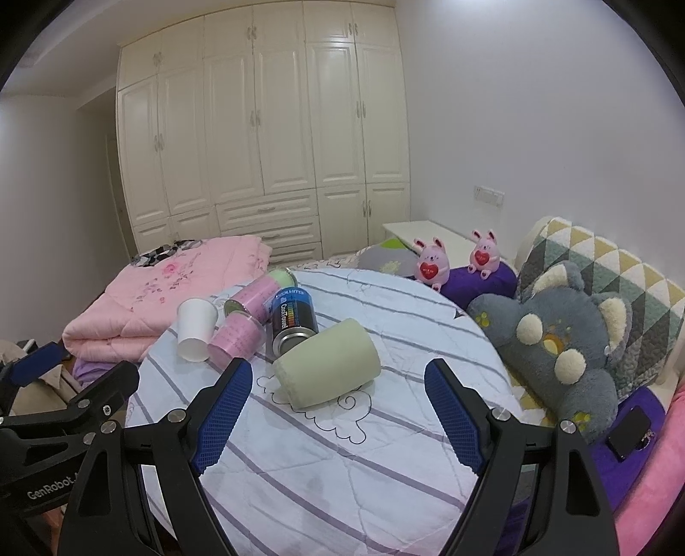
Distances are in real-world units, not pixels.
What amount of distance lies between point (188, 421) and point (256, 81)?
215.9 cm

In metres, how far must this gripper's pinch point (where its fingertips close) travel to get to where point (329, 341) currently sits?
0.149

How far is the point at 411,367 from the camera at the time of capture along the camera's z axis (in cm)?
32.2

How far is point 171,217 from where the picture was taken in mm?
1716

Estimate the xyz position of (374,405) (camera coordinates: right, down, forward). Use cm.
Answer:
(4.1, 12.6, 27.5)

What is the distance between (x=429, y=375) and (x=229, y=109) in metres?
2.110

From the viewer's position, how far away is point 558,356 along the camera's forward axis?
49.7cm

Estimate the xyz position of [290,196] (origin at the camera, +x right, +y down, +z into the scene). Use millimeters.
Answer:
(-357, -737, 1895)

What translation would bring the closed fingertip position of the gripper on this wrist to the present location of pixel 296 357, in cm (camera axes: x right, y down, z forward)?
(-4.4, 3.0, 13.9)

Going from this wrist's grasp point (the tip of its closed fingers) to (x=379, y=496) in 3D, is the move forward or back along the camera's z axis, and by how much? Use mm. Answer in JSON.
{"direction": "forward", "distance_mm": 50}

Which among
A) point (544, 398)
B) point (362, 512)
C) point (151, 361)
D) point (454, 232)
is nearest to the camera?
point (362, 512)

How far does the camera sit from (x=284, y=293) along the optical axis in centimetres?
39.8

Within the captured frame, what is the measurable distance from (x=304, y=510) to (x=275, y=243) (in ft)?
6.545

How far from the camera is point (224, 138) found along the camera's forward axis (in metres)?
1.566

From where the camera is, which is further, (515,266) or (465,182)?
(465,182)

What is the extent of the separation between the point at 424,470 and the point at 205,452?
0.214 m

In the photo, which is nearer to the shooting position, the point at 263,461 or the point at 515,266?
the point at 263,461

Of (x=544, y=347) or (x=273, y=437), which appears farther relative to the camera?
(x=544, y=347)

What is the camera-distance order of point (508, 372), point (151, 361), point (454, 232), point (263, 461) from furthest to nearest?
point (454, 232) > point (508, 372) > point (151, 361) > point (263, 461)

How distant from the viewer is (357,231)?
2139 mm

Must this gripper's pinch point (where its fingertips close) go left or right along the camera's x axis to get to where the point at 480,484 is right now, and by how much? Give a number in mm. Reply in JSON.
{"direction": "right", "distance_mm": 35}

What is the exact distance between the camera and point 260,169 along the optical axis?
1747 millimetres

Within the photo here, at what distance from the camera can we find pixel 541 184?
0.809 m

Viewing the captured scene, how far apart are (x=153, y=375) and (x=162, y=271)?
1.014 m

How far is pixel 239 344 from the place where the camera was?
12.85 inches

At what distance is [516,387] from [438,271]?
17.13 inches

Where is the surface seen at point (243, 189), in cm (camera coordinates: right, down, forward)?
(-70.5, -78.1, 178.4)
